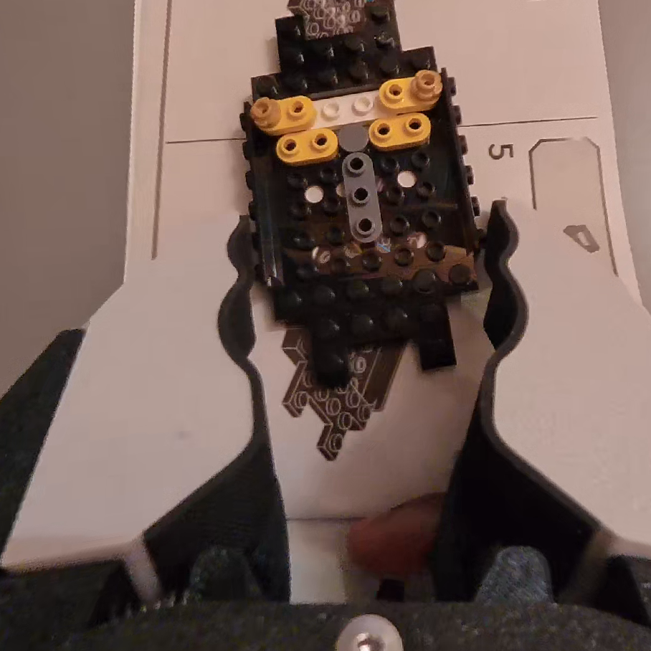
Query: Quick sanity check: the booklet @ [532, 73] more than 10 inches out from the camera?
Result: no
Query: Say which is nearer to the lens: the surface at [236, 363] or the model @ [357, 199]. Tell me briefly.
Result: That's the surface at [236, 363].
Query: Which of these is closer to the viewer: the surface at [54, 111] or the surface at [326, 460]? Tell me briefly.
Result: The surface at [326, 460] sits closer.
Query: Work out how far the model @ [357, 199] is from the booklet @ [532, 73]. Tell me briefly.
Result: About 2.3 inches apart.
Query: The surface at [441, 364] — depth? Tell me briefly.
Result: I'd say 5.3 inches.
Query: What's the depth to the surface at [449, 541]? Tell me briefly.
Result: 5.2 inches, roughly.
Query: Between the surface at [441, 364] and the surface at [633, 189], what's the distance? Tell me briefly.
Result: Estimated: 2.6 inches.
